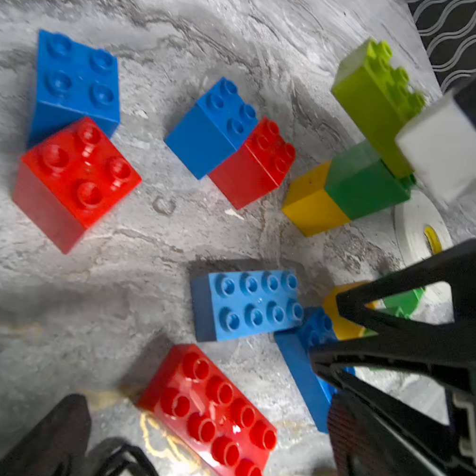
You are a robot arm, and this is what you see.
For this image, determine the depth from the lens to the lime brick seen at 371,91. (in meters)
0.155 meters
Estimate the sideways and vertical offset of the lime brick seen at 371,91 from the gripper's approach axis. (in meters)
right 0.078 meters; up 0.077 meters
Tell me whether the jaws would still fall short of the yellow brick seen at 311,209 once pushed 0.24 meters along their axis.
no
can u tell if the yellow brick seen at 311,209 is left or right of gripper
right
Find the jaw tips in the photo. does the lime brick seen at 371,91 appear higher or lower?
higher
